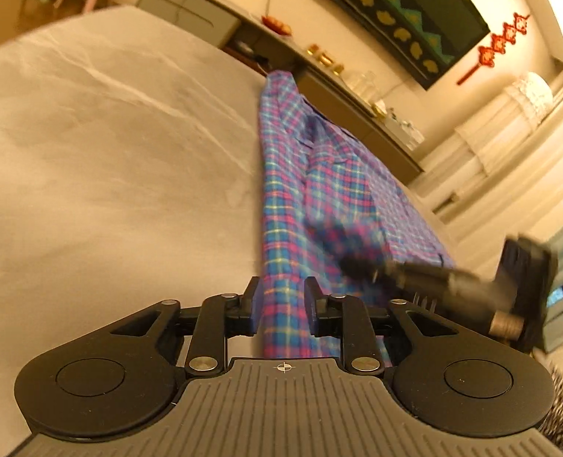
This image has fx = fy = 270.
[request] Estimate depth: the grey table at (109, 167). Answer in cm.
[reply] 21.1 centimetres
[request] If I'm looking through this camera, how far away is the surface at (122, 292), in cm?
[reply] 16.2 centimetres
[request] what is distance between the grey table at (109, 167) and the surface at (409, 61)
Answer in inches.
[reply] 83.3 inches
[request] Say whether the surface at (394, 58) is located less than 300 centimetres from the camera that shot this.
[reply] Yes
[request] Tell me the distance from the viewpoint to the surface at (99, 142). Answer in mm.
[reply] 216 millimetres
